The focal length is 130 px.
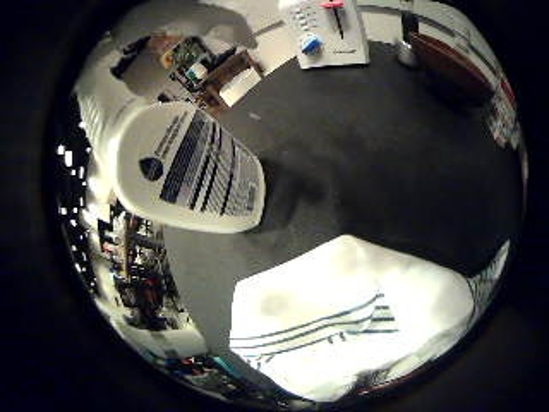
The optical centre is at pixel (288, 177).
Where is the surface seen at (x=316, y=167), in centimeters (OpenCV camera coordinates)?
(2.9, -0.9, 14.7)

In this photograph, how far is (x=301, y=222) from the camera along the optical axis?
0.13 m

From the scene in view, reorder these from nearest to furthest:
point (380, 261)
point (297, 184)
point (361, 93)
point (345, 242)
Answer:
point (380, 261)
point (345, 242)
point (297, 184)
point (361, 93)

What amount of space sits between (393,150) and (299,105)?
16.4 centimetres

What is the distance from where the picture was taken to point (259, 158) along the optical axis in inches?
7.32

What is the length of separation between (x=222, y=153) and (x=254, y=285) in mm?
127

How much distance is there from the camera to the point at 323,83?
0.22 metres

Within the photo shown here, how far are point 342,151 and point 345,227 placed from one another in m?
0.08

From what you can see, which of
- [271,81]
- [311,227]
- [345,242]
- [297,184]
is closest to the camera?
[345,242]

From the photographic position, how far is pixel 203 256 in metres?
0.15

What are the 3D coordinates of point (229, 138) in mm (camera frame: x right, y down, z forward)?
(-61, -35, 114)

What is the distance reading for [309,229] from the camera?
12.1 cm

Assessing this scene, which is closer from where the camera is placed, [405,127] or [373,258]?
[373,258]

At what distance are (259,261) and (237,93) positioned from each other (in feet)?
2.71

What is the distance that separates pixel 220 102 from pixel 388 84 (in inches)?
40.72

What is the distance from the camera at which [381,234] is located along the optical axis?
0.311 ft

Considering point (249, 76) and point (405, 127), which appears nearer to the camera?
point (405, 127)

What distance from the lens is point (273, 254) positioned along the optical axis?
12.2 cm

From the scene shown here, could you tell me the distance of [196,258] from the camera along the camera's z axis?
0.505 ft

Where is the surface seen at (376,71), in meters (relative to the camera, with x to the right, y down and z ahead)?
(0.174, -0.213, 0.185)

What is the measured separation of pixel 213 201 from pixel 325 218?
0.328 feet

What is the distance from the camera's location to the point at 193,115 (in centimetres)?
7.1

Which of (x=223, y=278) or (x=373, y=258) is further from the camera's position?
(x=223, y=278)
